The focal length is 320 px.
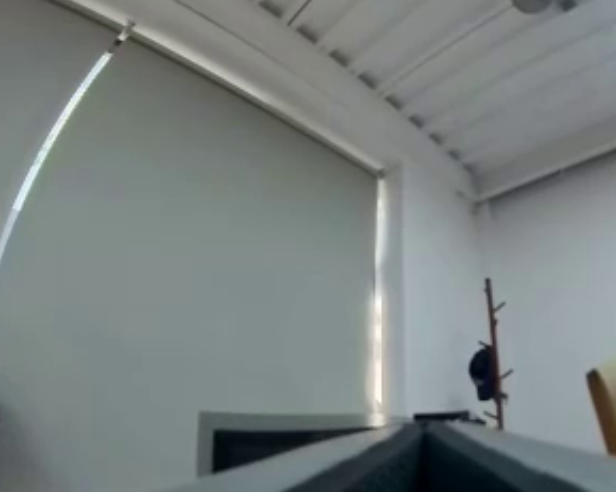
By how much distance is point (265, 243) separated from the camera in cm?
154.2

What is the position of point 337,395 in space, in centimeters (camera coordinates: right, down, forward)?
(11.8, 72.9, 148.3)

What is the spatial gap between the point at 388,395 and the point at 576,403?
125.1 centimetres

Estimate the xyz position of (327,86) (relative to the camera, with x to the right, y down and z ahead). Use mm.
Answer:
(73, -905, 1755)

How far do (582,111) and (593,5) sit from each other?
0.826 m

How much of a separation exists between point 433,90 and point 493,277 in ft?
4.805

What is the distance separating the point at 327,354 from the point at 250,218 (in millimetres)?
743

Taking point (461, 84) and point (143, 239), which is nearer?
point (143, 239)

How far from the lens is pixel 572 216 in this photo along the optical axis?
177.6 centimetres

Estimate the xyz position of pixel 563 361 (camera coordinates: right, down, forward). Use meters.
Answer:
(1.607, 0.756, 1.541)

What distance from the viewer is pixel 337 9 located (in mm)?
1508

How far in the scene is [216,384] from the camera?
4.010 ft

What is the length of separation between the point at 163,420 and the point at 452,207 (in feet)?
7.256

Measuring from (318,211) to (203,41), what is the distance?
1044 millimetres

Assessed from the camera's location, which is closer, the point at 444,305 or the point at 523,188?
the point at 444,305

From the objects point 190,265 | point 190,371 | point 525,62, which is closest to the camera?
point 190,371

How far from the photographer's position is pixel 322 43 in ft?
5.588

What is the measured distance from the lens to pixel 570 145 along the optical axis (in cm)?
180.2

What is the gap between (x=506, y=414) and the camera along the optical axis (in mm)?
1743

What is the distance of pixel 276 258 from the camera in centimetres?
154.9

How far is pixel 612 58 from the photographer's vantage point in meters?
1.193

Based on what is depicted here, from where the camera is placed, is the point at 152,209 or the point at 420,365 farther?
the point at 420,365

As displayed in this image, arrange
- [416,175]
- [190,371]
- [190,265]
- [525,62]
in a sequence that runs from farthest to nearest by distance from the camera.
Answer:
[416,175]
[525,62]
[190,265]
[190,371]
